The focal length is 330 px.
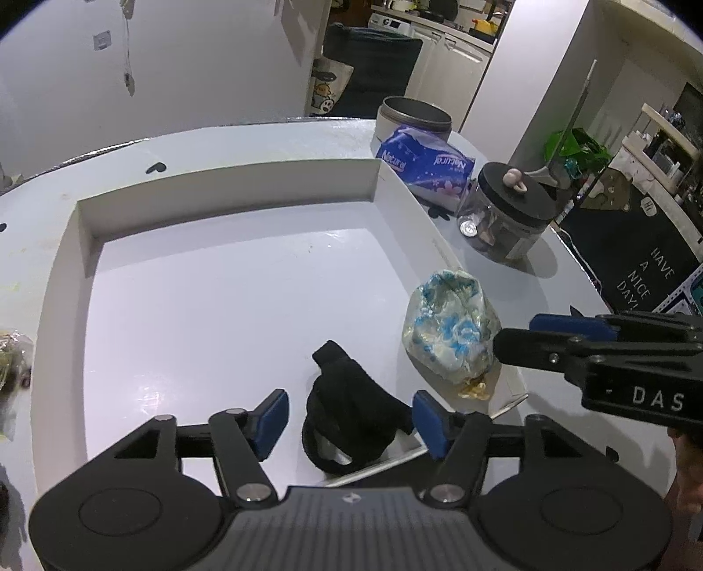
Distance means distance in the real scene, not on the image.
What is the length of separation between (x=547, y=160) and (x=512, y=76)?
0.471 m

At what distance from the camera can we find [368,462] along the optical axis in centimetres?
18.7

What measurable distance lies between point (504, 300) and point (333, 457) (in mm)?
234

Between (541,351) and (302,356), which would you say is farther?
(302,356)

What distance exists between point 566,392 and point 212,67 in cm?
112.5

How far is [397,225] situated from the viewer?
1.028 feet

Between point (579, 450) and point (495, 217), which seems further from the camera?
point (495, 217)

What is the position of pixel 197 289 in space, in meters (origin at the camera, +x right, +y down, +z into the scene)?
(-0.123, -0.023, 0.245)

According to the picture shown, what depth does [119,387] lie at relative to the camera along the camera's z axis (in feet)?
0.624

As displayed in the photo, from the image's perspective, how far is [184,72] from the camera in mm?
676

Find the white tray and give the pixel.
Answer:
[66,281]

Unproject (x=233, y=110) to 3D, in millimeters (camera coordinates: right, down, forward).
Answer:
(-377, -677, 859)

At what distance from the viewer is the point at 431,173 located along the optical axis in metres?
0.345

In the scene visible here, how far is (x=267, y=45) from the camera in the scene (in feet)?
2.326

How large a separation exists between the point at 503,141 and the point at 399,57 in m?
0.772

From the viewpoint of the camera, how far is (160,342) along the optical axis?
215 millimetres

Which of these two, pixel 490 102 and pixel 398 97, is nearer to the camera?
pixel 398 97

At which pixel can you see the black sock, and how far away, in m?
(352, 409), 0.180 m

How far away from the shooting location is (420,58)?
171.0 cm
